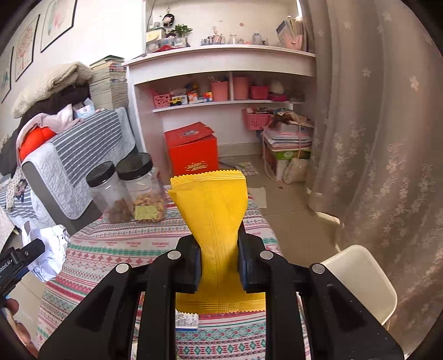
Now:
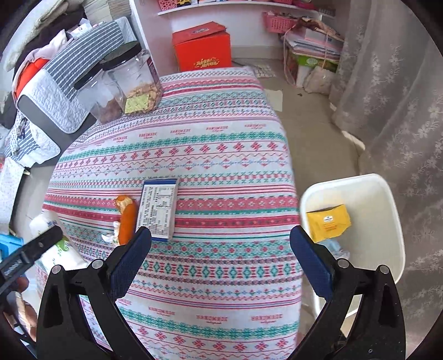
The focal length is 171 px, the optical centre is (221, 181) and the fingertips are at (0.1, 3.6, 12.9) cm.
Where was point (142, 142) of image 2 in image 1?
[156, 250]
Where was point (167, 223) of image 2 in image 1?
[195, 318]
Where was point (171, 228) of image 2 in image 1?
[197, 321]
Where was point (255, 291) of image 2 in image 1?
[261, 357]
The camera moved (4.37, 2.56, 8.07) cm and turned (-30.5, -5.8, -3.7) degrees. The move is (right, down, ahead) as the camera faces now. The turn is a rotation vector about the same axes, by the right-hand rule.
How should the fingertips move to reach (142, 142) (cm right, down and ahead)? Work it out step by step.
Match in image 1: (156, 250)
Lens distortion: significant, but it mostly cancels in the depth
Corrected for the turn = (156, 250) rotated by (30.5, 5.8, 3.7) degrees = (177, 151)
Shift in x = 177 - 142 = 35 px
Pixels from centre = 177 - 221 = -44 px
Depth = (focal length * move right - pixels from centre * move ahead) / shift = (171 * 4.37 - (-44) * 8.07) / 35 = (747.27 - (-355.08)) / 35 = 1102.35 / 35 = 31.5 cm
Right of the camera: about -16.2 cm
Down from the camera: about -7.8 cm
From the fingertips = (right, down, depth) - fingertips = (-16.2, -7.8, 31.5) - (0.1, 3.6, 12.9) = (-16.3, -11.4, 18.6) cm
Between the fingers? no
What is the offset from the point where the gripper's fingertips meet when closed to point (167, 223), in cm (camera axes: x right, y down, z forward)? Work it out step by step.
Match in image 1: (195, 318)
Lens distortion: too large to triangulate
Depth by eye: about 21.4 cm
Right of the camera: about -7.2 cm
Down from the camera: about 5.7 cm
From the fingertips = (right, down, depth) - fingertips = (-7.2, 5.7, 21.4) - (0.1, 3.6, 12.9) = (-7.3, 2.1, 8.5) cm
Between the fingers? no
